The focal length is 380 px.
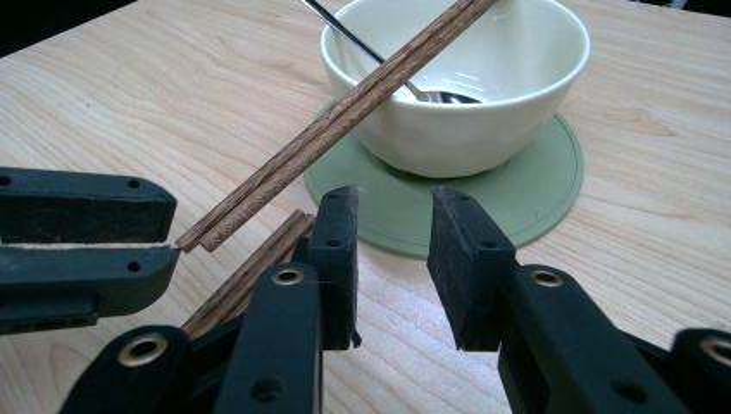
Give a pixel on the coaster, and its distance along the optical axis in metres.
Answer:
[537,192], 0.194 metres

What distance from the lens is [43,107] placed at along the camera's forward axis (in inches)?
11.28

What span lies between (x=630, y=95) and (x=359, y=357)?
244 mm

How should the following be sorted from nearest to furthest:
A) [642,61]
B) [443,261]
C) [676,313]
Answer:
1. [443,261]
2. [676,313]
3. [642,61]

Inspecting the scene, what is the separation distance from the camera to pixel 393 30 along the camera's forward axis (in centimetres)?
22.0

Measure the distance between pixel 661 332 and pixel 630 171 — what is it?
9.3cm

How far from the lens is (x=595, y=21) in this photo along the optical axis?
1.032ft

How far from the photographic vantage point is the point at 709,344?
0.056 meters

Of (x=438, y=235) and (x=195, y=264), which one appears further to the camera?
(x=195, y=264)

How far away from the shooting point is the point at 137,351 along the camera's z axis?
57 millimetres

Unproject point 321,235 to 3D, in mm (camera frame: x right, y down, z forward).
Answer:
(-9, 6, 80)

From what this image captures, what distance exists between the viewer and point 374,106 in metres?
0.141

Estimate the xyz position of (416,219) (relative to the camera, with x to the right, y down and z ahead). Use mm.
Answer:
(26, 7, 189)

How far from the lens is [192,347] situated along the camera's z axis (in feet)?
0.199

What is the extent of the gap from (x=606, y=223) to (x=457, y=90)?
112 mm

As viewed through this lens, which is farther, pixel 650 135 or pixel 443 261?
pixel 650 135

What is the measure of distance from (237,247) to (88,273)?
0.335 ft

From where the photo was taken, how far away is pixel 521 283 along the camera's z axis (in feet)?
0.226
